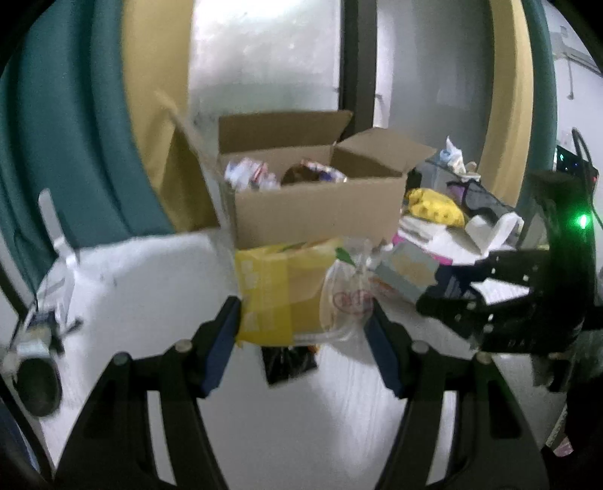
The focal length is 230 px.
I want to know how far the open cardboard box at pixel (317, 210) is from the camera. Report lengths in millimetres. Looks like 285 millimetres.
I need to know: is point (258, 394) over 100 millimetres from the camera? Yes.
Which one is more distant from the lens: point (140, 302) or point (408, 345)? Point (140, 302) is further away.
